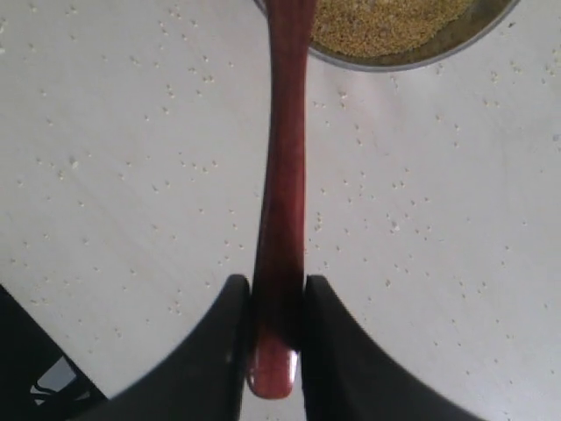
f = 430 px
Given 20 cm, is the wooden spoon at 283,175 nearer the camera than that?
yes
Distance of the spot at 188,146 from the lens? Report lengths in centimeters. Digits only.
26.4
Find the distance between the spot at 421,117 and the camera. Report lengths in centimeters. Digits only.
26.5
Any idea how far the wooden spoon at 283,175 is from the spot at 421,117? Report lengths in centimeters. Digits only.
18.1
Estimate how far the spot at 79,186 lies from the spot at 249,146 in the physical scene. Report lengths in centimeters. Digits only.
10.7
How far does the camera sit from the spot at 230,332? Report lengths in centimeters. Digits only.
8.6
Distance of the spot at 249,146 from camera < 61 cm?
yes
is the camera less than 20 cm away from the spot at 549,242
no
